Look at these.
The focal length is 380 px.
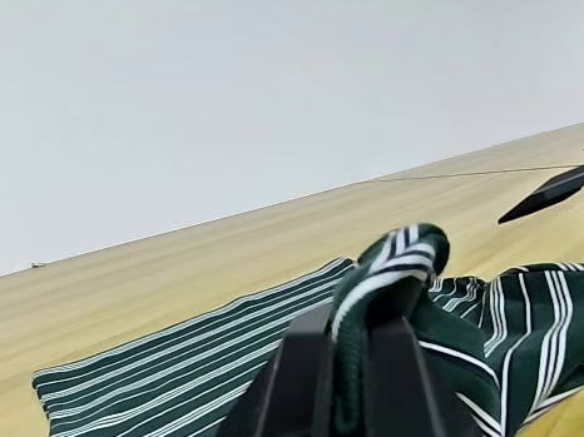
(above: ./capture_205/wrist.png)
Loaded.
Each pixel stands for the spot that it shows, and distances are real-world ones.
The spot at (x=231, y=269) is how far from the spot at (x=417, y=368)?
They're about 473 mm apart.
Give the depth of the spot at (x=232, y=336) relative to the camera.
About 320 mm.
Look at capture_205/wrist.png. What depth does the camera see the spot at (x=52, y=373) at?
The depth is 323 mm.
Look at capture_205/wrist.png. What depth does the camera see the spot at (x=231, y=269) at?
Roughly 520 mm.
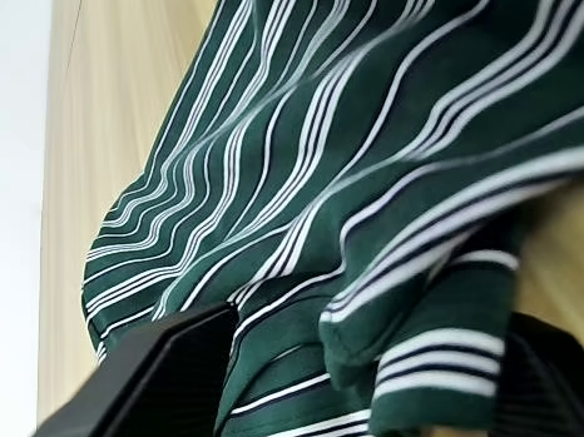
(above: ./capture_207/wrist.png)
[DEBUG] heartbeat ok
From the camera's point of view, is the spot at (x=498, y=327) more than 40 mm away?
yes
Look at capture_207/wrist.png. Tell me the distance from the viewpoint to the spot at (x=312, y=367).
Estimated at 118 mm.
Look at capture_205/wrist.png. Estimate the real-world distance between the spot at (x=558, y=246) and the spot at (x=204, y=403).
Around 386 mm, point to point.
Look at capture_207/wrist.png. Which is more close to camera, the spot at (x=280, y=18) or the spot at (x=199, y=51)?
Closer: the spot at (x=280, y=18)
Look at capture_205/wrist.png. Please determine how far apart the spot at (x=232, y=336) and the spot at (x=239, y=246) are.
Approximately 301 mm.
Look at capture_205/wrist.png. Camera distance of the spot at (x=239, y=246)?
It's roughly 615 mm from the lens.
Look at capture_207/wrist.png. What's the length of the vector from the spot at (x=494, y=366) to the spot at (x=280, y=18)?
It comes to 163 mm.
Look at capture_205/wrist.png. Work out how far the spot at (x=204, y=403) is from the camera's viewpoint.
233 mm, roughly.
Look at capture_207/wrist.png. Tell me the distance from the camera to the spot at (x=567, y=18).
Around 86 mm.
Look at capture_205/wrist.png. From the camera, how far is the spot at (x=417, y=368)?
I'd say 61 mm.
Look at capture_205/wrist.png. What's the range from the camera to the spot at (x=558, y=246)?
The spot at (x=558, y=246) sits about 384 mm away.
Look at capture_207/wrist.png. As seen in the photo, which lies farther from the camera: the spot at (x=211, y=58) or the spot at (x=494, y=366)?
The spot at (x=211, y=58).
